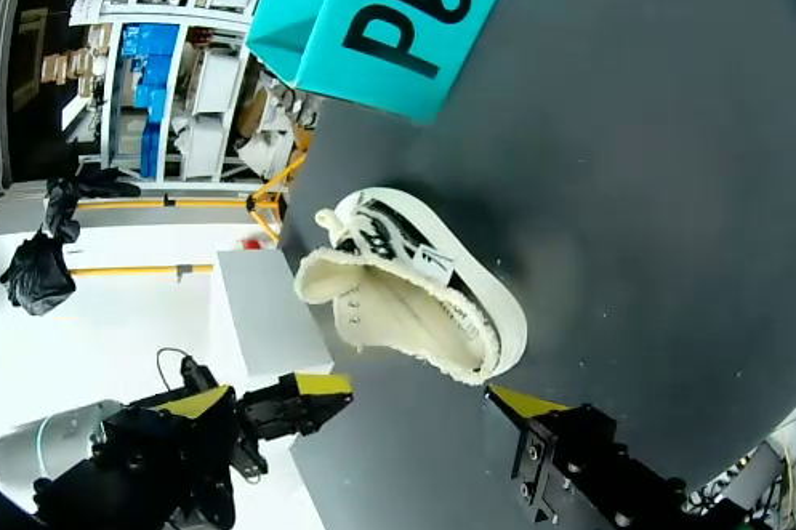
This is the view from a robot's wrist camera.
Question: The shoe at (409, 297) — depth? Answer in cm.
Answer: about 29.7 cm

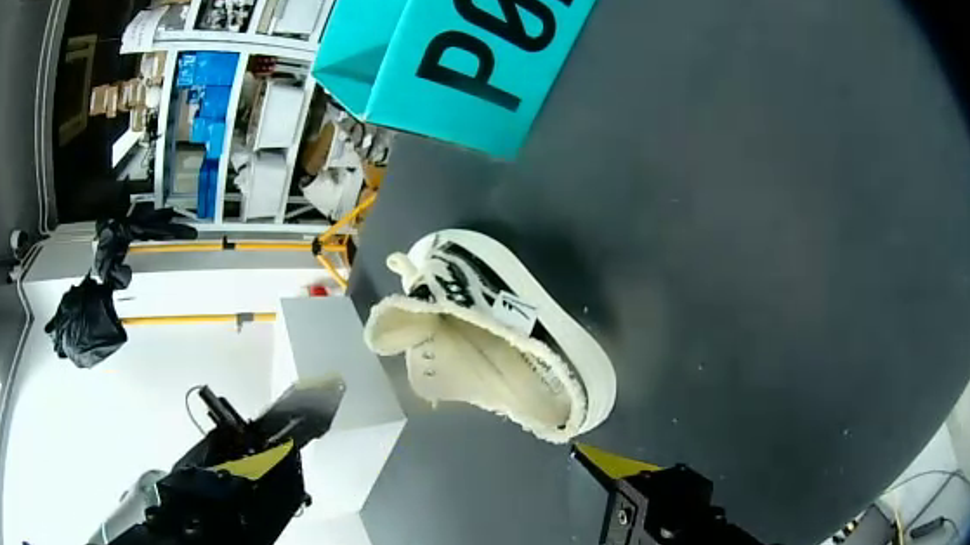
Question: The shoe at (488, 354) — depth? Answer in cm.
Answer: about 29.6 cm

